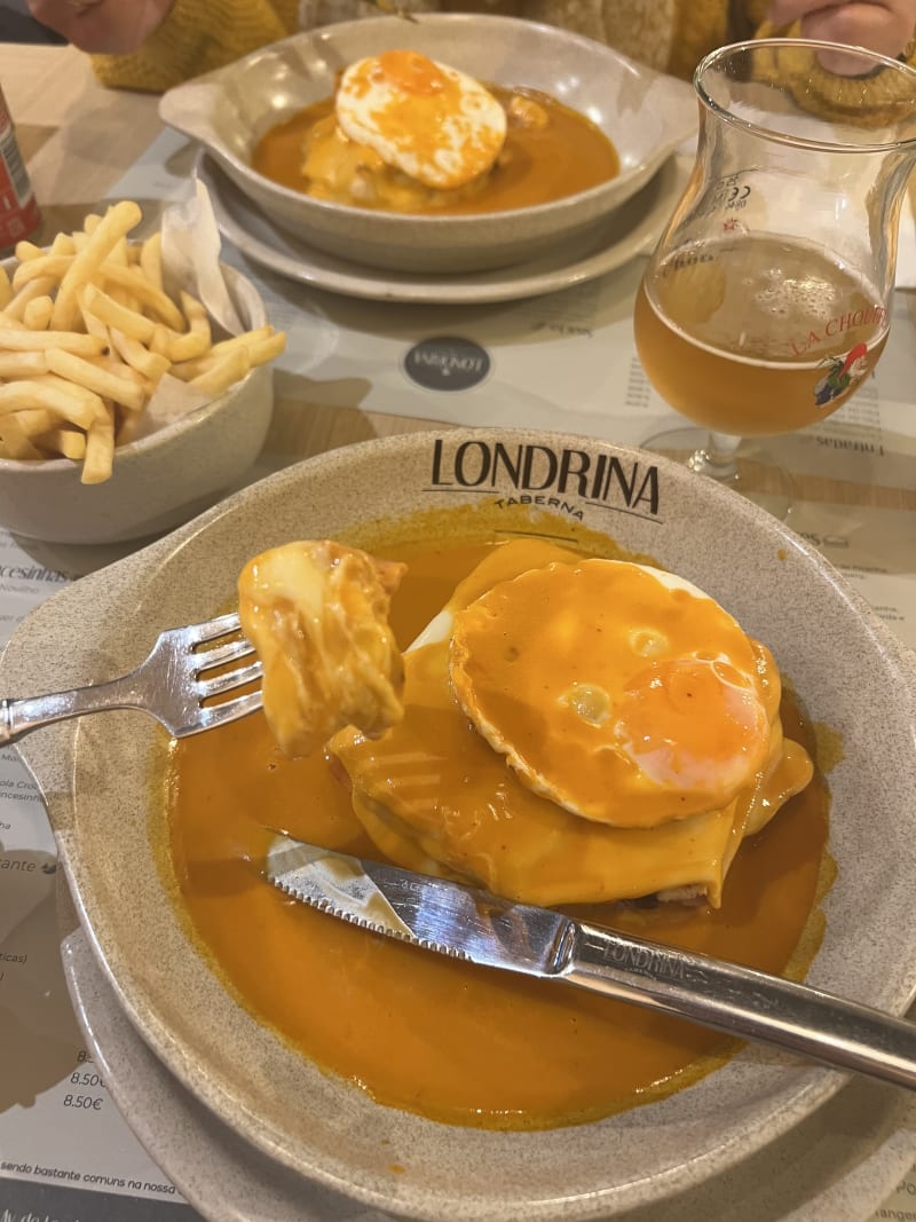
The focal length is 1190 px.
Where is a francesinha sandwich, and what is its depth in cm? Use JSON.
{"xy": [569, 734], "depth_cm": 34.3}
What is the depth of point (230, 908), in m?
0.34
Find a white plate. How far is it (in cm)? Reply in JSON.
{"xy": [443, 288], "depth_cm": 52.2}
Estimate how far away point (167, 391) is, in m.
0.41
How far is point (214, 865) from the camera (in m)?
0.35
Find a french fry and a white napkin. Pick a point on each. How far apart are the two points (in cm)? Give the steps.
French fry: at (93, 259), depth: about 42.6 cm
White napkin: at (200, 285), depth: about 46.0 cm
Difference across the image: about 3.1 cm
Depth difference = 46.0 - 42.6 = 3.4 cm
Distance = sqrt(difference across the image^2 + depth difference^2) = sqrt(3.1^2 + 3.4^2) = 4.6 cm
